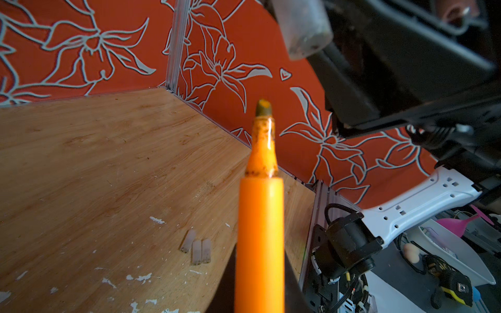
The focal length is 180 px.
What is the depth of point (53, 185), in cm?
30.8
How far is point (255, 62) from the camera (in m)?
0.610
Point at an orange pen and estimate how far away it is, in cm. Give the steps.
Position in the image: (260, 242)
Edges: (239, 206), (283, 206)
Size in the image = 283 - 239 = 44 px
True size ~ 1.3 cm
Distance from the camera = focal length * true size / size in the image = 180 * 1.3 / 44 = 5.3 cm
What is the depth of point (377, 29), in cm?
6.1
